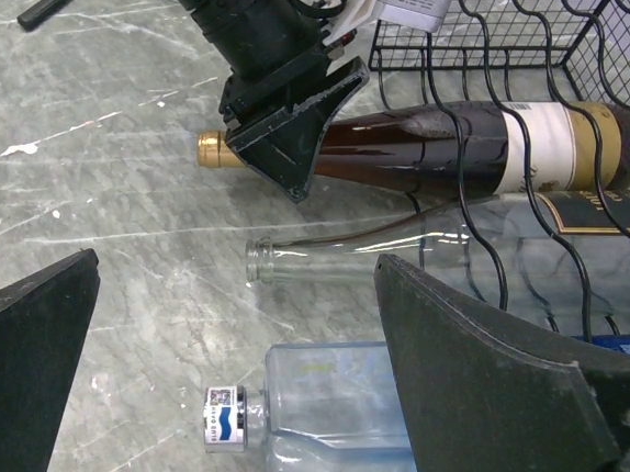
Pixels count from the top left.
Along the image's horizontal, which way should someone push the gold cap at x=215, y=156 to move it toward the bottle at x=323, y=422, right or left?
Right

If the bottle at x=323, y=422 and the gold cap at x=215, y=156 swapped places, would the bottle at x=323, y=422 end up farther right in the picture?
No

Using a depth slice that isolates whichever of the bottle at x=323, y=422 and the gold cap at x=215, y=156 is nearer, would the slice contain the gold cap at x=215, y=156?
No

